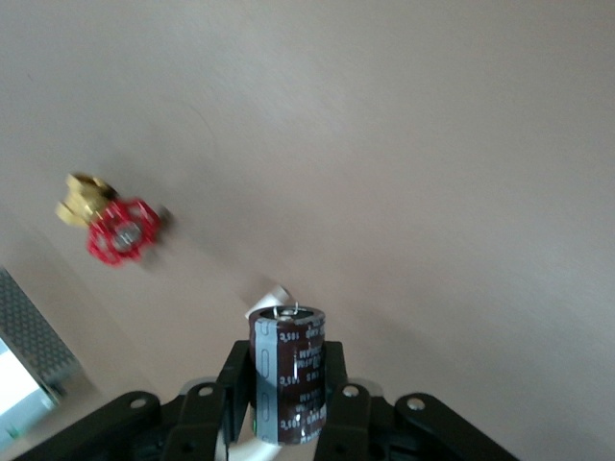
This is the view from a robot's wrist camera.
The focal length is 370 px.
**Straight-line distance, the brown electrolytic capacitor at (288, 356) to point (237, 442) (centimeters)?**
21.8 cm

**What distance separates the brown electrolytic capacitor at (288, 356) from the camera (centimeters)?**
13.2 cm

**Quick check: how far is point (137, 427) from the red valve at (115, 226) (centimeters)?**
17.8 cm

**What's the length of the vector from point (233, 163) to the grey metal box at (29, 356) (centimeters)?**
22.1 cm

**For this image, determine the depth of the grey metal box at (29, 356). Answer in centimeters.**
28.9 cm

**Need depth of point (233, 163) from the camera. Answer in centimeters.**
27.0 cm

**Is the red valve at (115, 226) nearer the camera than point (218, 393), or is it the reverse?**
Point (218, 393)

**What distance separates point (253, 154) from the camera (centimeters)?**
26.6 cm

